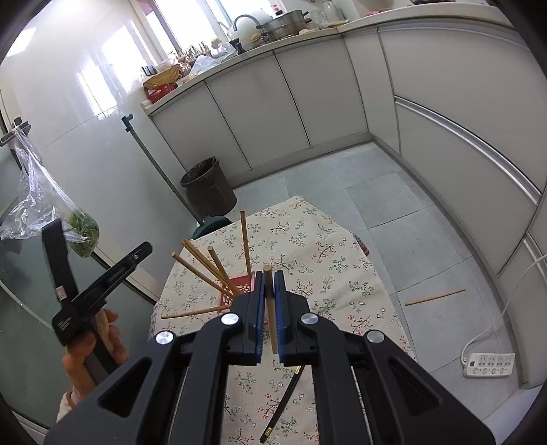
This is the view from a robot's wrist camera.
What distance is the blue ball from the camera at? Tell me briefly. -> The camera can't see the blue ball from here.
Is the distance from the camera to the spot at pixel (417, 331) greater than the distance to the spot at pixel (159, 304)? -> nope
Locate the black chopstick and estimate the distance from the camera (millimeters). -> (283, 403), 275mm
